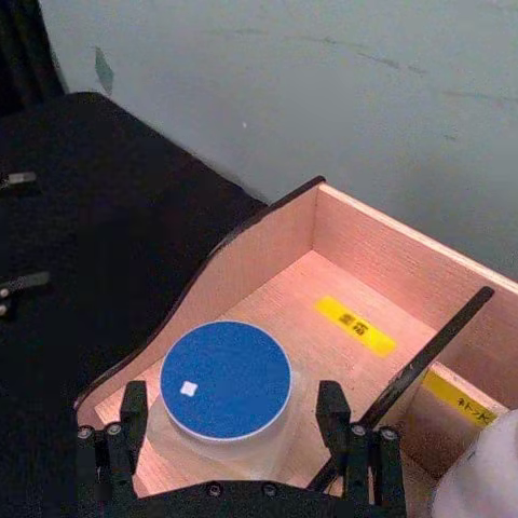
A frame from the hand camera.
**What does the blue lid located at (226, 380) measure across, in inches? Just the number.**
2.0

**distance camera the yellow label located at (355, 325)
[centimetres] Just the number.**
24.6

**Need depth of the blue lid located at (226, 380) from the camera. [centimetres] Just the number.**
16.7

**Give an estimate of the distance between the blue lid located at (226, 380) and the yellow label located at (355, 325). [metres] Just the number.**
0.111

